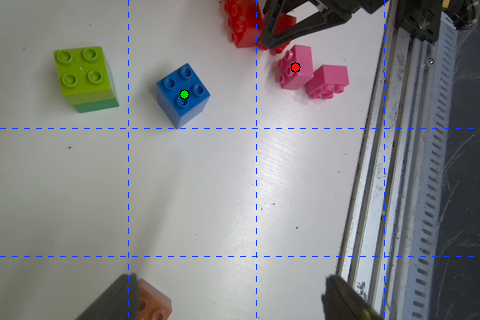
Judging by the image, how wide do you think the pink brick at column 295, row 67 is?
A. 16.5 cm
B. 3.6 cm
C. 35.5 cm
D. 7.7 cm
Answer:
B. 3.6 cm
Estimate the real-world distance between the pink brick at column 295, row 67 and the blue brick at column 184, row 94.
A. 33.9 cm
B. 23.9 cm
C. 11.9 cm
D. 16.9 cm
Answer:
C. 11.9 cm
